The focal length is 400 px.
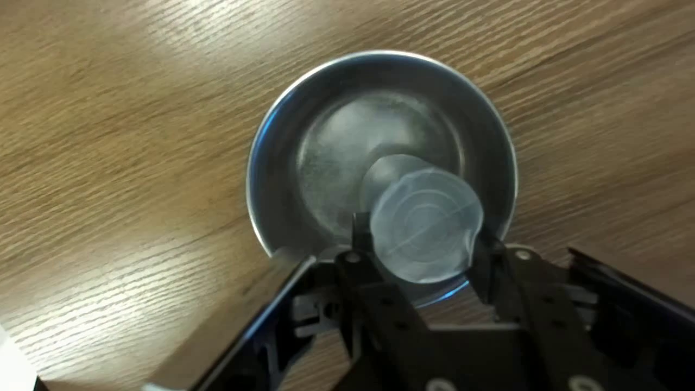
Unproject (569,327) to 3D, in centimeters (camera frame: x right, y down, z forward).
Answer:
(4.8, 2.9, 8.8)

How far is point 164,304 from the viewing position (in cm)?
25.3

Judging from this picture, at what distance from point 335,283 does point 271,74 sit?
5.28 inches

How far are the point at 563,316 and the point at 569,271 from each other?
0.040 m

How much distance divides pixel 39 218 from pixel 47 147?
45 millimetres

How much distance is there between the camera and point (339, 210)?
0.714 feet

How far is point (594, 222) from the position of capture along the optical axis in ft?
0.735

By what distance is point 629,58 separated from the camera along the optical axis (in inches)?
7.92

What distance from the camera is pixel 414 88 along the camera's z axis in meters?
0.193

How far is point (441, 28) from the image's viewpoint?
202 mm

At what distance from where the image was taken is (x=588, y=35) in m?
0.199

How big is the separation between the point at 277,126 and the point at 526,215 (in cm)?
14.6

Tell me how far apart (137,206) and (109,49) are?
3.46 inches

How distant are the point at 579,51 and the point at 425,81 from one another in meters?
0.084

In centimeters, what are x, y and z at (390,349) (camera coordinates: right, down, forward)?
(0.8, 3.0, 7.9)

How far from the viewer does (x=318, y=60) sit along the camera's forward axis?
0.686 feet

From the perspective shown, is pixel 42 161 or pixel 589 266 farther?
pixel 42 161

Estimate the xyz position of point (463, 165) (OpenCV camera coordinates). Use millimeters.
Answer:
(58, -16, 203)

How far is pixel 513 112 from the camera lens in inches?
8.31

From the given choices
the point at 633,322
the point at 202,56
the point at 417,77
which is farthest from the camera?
the point at 202,56

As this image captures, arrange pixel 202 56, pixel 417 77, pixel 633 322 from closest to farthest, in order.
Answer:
pixel 633 322, pixel 417 77, pixel 202 56

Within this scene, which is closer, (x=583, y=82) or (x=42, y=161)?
(x=583, y=82)
